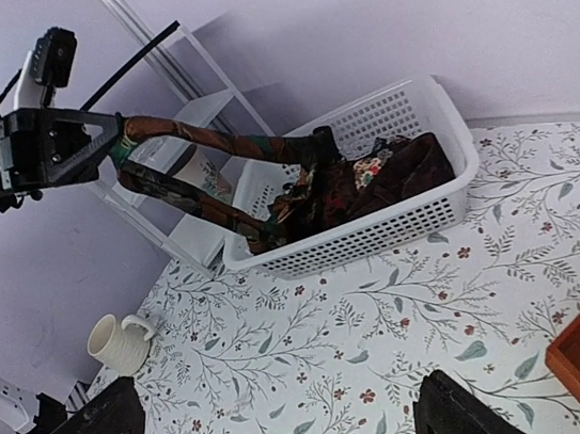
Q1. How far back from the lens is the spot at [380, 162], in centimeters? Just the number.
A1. 50.1

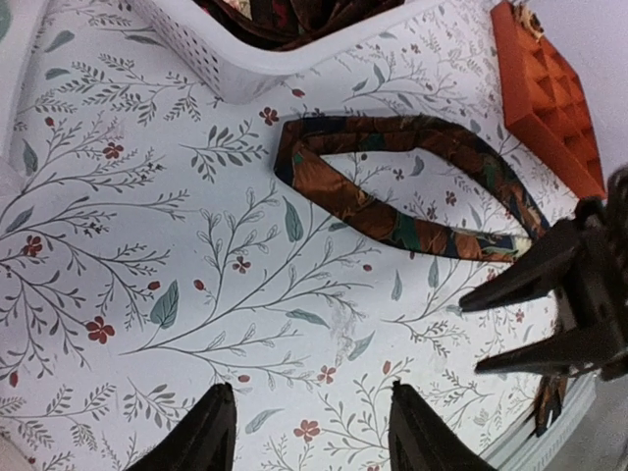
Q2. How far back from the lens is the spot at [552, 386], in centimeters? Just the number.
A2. 32.8

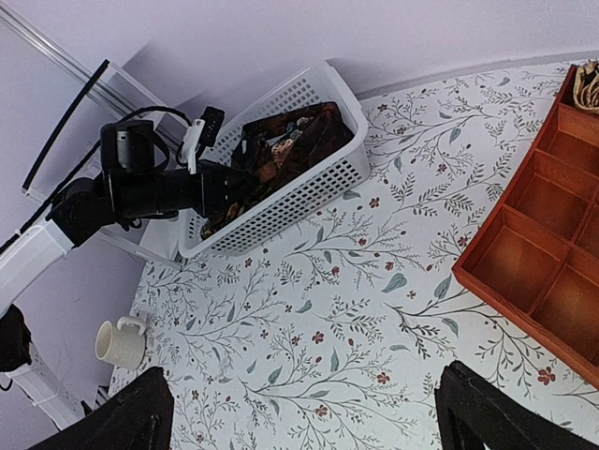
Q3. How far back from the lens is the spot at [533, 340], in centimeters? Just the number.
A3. 24.7

